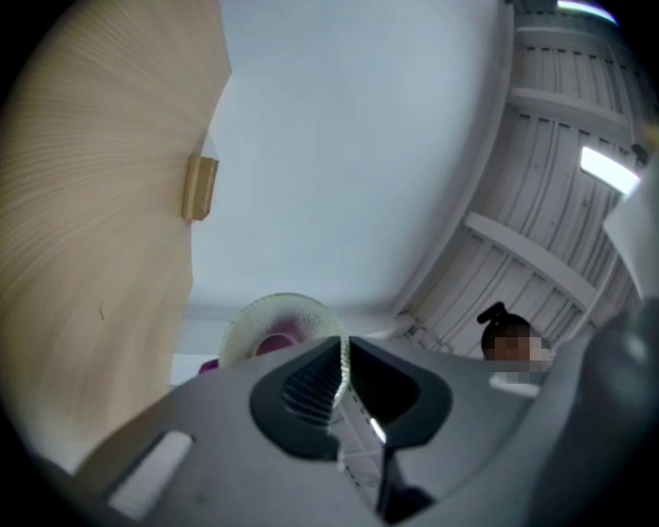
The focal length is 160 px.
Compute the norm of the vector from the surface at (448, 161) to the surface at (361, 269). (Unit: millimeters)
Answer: Just about 1064 mm.
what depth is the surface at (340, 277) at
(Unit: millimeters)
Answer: Roughly 1121 mm from the viewpoint.
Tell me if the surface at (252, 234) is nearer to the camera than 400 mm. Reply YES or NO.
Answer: NO.
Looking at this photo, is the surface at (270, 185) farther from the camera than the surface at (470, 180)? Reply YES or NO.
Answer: NO.
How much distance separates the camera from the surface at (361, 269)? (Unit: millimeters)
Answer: Its depth is about 1160 mm.
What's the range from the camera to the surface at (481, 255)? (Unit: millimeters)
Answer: It's roughly 1225 mm from the lens.
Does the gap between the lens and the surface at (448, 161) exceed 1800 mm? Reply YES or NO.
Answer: NO.
